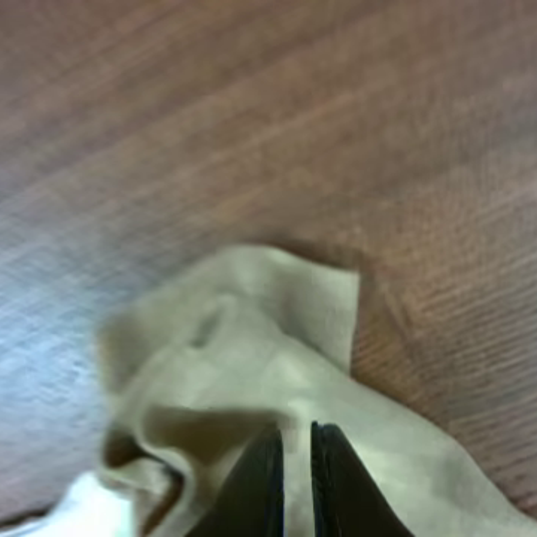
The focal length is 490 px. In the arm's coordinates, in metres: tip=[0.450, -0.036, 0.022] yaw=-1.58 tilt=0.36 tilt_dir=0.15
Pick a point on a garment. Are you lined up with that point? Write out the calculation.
Garment: pixel (227, 349)
Going straight down, the gripper lands at: (314, 395)
Error right in the image ~ -0.023 m
Error up in the image ~ 0.011 m
Image right, in the arm's axes = (cos(yaw), sin(yaw)) = (cos(-1.58), sin(-1.58)) = (-0.009, -1.000)
Image up, in the arm's axes = (-sin(yaw), cos(yaw)) = (1.000, -0.009)
Move = error right * image right + error up * image up = -0.023 * (-0.009, -1.000) + 0.011 * (1.000, -0.009) = (0.011, 0.023) m
Goal = tip + move = (0.450, -0.036) + (0.011, 0.023) = (0.461, -0.013) m
Length of the move = sqrt(0.011**2 + 0.023**2) = 0.025 m
Lined up (within 0.02 m)? 0.025 >= 0.02, so no
